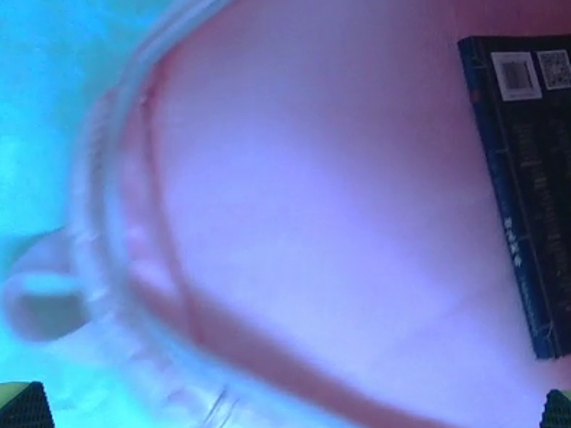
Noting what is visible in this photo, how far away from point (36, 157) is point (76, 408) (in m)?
0.113

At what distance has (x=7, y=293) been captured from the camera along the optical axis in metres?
0.244

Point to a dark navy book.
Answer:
(570,189)

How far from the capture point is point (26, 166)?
25.8 cm

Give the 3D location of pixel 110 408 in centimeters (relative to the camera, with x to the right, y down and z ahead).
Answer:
(-7.7, 8.6, 25.2)

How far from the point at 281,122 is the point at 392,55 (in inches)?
2.52

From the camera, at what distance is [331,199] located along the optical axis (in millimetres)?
234

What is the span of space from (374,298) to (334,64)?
102 mm

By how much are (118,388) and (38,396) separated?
0.174 m

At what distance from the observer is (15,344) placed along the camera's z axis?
24.3 centimetres

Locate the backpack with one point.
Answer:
(316,218)

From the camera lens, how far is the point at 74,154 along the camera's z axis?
267 millimetres

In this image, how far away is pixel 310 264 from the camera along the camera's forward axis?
227 mm

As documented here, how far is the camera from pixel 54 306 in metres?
0.246

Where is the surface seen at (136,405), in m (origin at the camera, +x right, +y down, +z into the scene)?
(-0.066, 0.086, 0.256)

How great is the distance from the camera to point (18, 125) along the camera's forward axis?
259 mm
